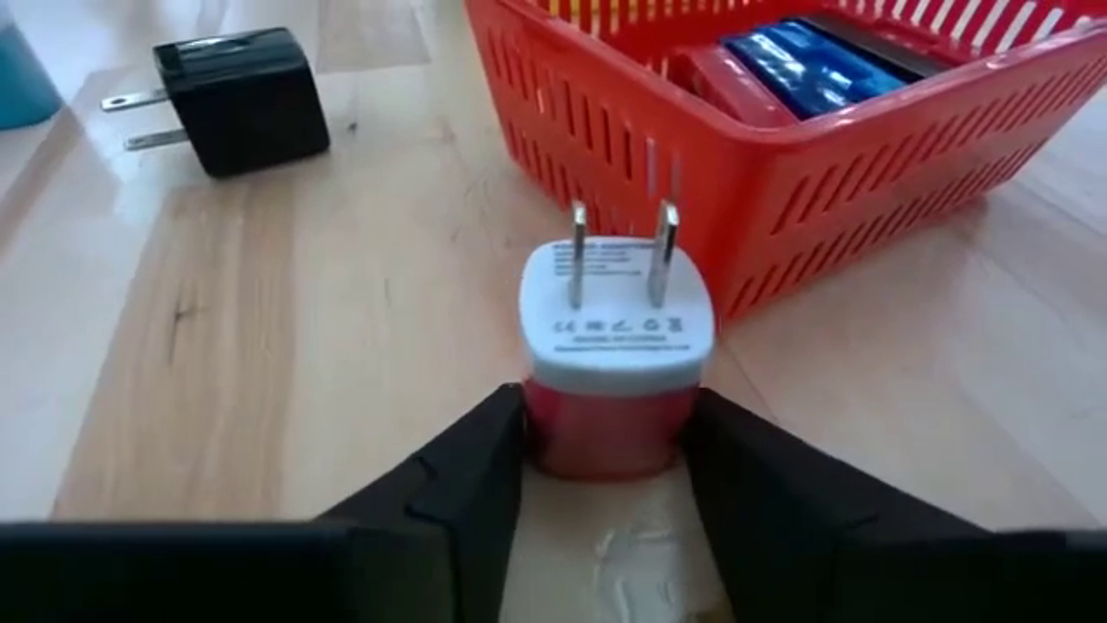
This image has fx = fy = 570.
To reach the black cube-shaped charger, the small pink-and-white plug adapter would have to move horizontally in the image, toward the left.
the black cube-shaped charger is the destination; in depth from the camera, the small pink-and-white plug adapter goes farther
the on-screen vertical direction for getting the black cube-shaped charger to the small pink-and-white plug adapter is down
